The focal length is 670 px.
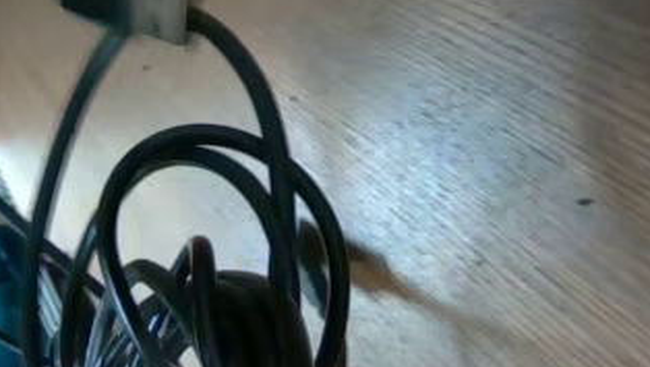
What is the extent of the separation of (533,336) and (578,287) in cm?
1.9

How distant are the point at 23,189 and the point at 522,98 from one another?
59.8cm

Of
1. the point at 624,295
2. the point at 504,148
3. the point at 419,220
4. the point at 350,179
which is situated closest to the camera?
the point at 624,295

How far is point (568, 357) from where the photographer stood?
6.21 inches

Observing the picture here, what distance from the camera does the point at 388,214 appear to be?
0.202 meters

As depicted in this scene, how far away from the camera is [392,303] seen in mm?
206

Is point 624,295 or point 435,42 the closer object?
point 624,295

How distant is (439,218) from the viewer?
0.608 feet

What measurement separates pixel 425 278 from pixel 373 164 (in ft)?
0.122

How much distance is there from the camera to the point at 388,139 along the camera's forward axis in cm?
19.8

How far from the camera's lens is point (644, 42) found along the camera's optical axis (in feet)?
0.442

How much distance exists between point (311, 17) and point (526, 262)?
0.106 meters

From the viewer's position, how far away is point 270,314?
0.098 meters

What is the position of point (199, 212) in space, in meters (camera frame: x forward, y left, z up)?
(0.308, 0.058, -0.013)

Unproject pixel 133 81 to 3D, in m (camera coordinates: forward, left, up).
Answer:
(0.359, 0.104, 0.055)

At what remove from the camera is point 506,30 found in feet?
0.524

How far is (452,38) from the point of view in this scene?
0.569 feet

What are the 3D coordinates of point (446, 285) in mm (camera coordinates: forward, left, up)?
(186, -33, -28)

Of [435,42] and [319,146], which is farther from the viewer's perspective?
[319,146]

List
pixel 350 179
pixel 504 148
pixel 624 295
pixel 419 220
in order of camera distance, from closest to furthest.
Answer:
pixel 624 295
pixel 504 148
pixel 419 220
pixel 350 179

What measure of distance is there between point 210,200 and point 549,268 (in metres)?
0.171

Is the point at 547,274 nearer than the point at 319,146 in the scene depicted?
Yes

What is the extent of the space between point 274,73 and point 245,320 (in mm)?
156
